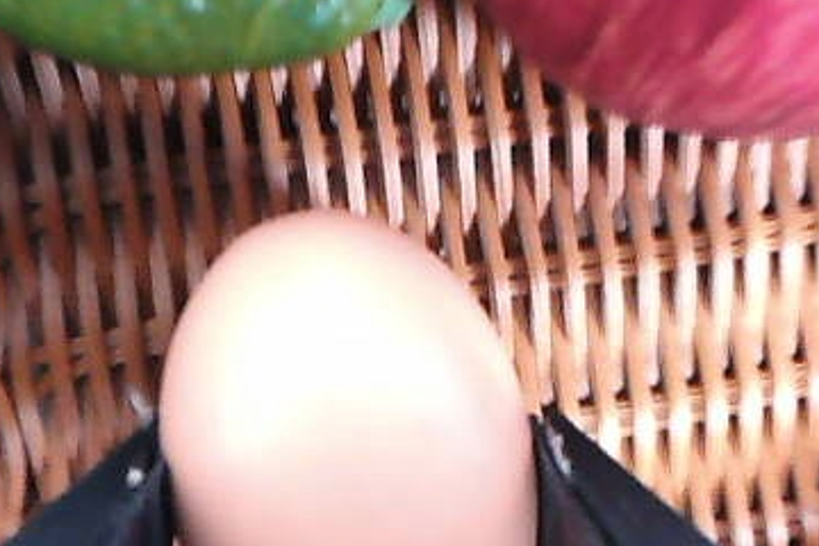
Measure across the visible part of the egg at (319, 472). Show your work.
True size: about 3.9 cm
Edge pixels: (175, 502), (528, 430)
Size in pixels = sqrt((528 - 175)^2 + (502 - 430)^2) = 360 px
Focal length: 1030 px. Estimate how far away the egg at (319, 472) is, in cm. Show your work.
Depth = focal length * true size / size in pixels = 1030 * 3.9 / 360 = 11.2 cm
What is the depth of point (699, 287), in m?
0.151
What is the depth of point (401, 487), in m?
0.105
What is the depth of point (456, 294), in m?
0.115
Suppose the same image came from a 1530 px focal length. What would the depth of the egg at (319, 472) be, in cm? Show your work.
Depth = focal length * true size / size in pixels = 1530 * 3.9 / 360 = 16.6 cm
